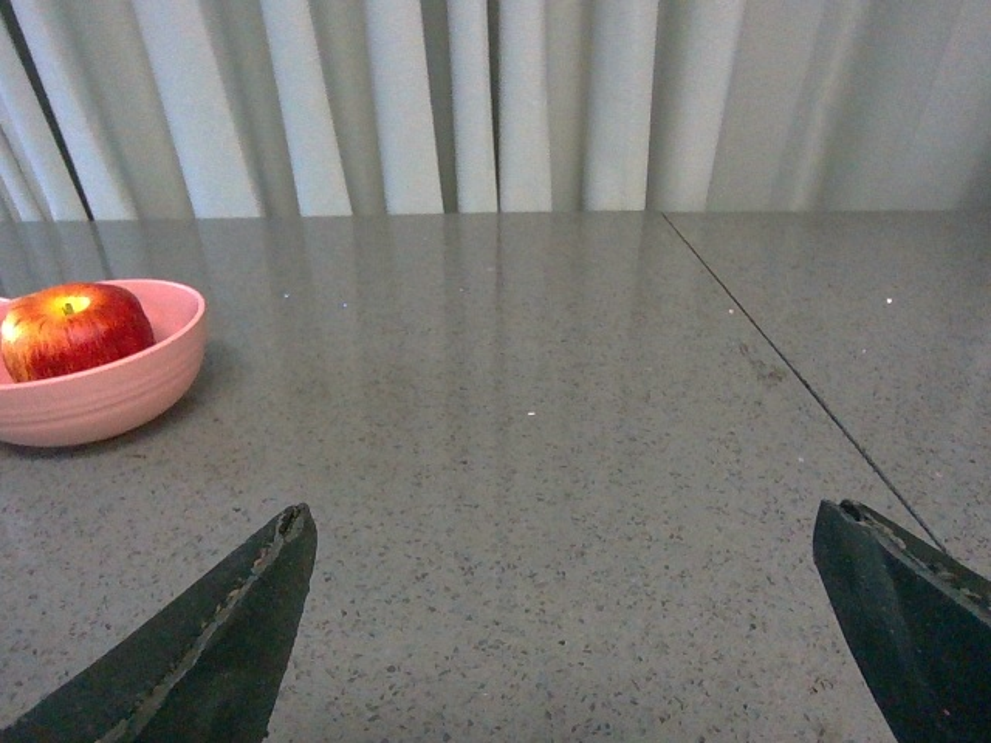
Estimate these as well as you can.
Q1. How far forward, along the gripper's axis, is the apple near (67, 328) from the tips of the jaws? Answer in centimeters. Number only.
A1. 20.2

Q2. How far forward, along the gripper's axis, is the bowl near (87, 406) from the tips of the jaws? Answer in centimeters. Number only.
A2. 16.6

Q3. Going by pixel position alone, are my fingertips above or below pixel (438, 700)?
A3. above

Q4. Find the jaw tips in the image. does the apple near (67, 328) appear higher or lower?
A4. higher

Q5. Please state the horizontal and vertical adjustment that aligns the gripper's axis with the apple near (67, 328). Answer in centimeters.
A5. left by 22.5, down by 6.3

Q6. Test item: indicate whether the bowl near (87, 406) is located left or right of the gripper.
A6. left

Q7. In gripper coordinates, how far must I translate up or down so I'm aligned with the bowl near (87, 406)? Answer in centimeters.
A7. down by 8.5

